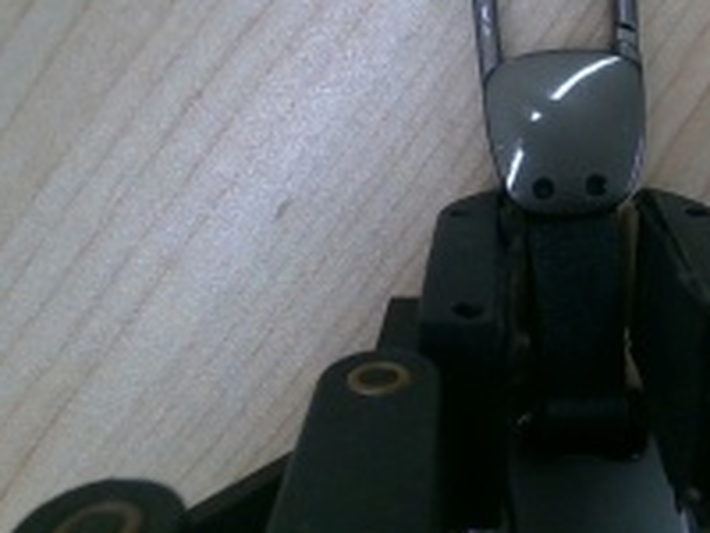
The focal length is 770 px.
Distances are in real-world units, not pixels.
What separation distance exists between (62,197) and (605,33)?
81 millimetres

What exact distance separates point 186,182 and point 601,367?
0.064 metres

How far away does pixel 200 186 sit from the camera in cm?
11.5

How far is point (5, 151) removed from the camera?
0.119 metres

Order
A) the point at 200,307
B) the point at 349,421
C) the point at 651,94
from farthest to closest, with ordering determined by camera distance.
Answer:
the point at 200,307, the point at 651,94, the point at 349,421

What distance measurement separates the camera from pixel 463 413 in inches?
2.95

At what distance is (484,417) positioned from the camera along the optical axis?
7.5 centimetres

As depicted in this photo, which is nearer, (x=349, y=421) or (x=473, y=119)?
(x=349, y=421)

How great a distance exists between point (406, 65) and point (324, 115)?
0.013 metres

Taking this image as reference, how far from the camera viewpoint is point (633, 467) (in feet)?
0.283

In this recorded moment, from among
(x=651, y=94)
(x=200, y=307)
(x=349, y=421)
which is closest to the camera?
(x=349, y=421)

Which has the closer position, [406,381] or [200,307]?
[406,381]

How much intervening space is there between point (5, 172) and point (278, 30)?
0.148 feet

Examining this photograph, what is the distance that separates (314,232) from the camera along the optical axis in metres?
0.114

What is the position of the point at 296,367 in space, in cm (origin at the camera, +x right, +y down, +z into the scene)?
(-0.8, 1.5, 11.9)

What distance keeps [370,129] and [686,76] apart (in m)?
0.044

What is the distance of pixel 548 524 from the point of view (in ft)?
0.288

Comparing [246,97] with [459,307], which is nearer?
[459,307]

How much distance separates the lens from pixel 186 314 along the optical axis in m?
0.120

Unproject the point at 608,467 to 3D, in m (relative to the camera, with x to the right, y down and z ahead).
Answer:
(0.029, 0.023, 0.087)

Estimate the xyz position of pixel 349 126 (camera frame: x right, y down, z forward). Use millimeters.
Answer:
(0, -20, 109)

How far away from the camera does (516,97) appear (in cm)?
8.2

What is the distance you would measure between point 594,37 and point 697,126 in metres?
0.019
